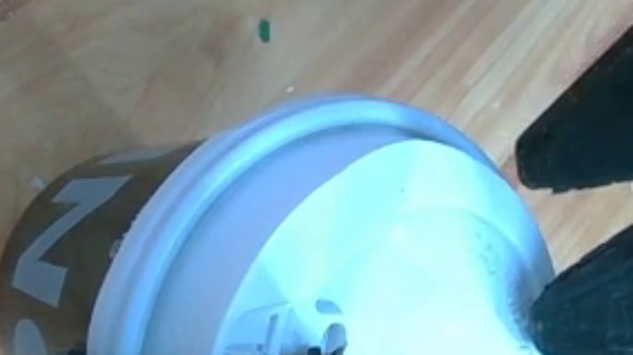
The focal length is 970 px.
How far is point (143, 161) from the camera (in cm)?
20.1
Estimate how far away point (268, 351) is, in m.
0.14
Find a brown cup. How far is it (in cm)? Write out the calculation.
Pixel: (72, 226)
Edge pixels: (9, 353), (125, 152)
Size in pixels = √((125 - 9)² + (353 - 152)²) = 232 px
True size ≈ 5.2 cm
Depth = focal length × true size / size in pixels = 970 × 5.2 / 232 = 21.7 cm
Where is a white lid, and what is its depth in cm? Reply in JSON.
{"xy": [335, 228], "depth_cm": 14.1}
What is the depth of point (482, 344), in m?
0.16
